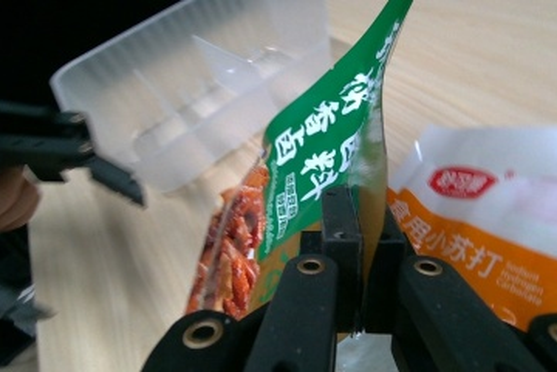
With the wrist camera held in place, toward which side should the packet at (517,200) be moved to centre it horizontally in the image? left
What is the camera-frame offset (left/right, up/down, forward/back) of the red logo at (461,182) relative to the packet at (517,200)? 1 cm left, 1 cm up and 3 cm forward
